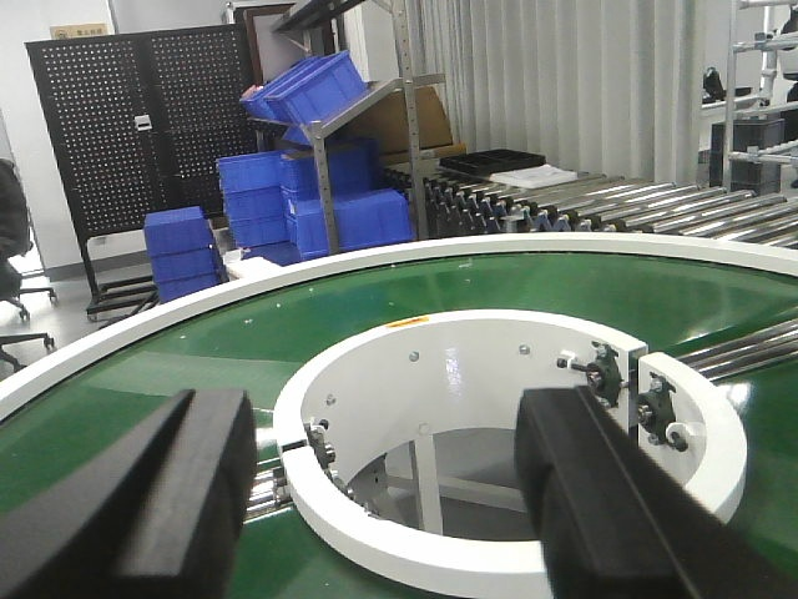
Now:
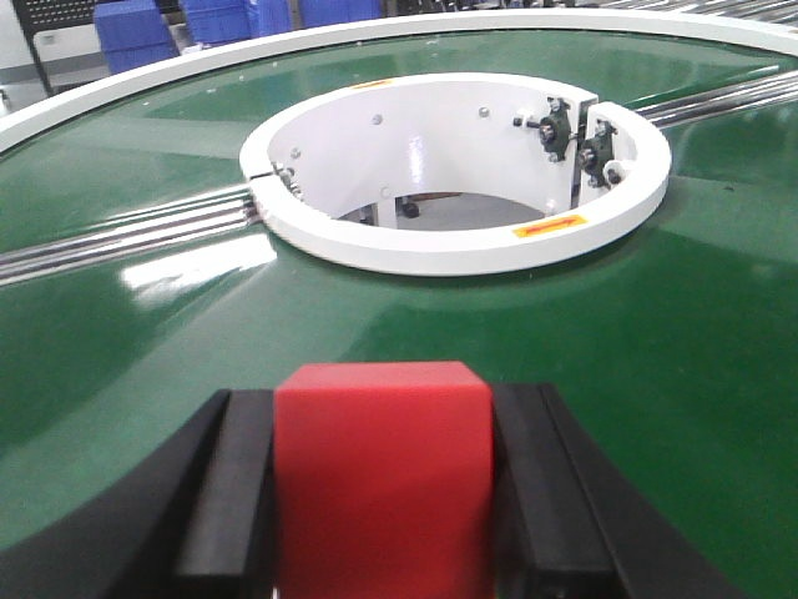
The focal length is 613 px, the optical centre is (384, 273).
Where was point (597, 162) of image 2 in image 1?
[657, 420]
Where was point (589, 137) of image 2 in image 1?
[643, 391]
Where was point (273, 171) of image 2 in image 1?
[306, 439]
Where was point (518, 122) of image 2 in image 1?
[562, 364]
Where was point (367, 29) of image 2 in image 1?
[400, 253]
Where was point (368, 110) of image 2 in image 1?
[404, 348]
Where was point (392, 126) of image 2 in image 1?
[429, 362]
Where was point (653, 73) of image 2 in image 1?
[697, 306]
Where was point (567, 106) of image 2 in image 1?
[615, 353]
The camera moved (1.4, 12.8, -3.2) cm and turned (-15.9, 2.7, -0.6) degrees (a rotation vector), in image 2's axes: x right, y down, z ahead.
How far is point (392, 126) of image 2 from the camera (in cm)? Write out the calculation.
Match in image 1: (429, 362)
Lens distortion: small
With the camera's turn undone = (429, 362) rotated by (15.9, -2.7, 0.6) degrees = (400, 191)
Disparity in y = 191 − 126 = 65 px
Pixels from centre = 191 − 273 = -82 px
Depth = (focal length × move down − pixels from centre × move ahead) / disparity = (613 × 12.8 − (-82) × (-3.2)) / 65 = (7846.4 − 262.4) / 65 = 7584 / 65 = 116.7 cm
